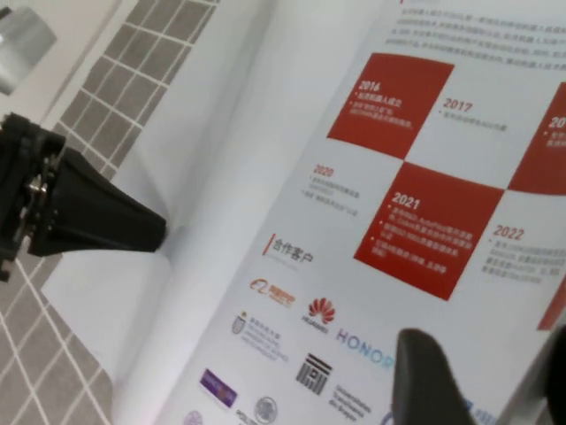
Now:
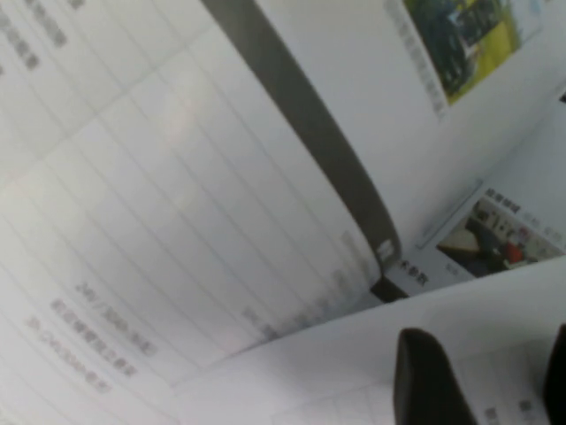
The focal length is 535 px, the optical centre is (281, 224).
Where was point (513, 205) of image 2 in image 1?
[335, 186]
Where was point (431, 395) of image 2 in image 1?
on the gripper
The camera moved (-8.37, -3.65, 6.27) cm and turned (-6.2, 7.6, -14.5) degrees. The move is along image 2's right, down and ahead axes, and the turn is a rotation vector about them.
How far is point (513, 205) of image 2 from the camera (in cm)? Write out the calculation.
In image 1: (335, 186)
Lens distortion: small
Corrected for the turn = (335, 186) rotated by (6.2, -7.6, 14.5) degrees = (280, 134)
Disparity in x = 280 − 513 = -233 px
Pixels from centre = 280 − 281 = -1 px
Depth = (focal length × move right − pixels from centre × move ahead) / disparity = (535 × (-8.37) − (-1) × 6.27) / (-233) = (-4477.95 − (-6.27)) / (-233) = -4471.68 / (-233) = 19.2 cm
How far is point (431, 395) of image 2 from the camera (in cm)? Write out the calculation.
In image 1: it moves with the camera, so can't triangulate
Estimated depth ≈ 8.7 cm
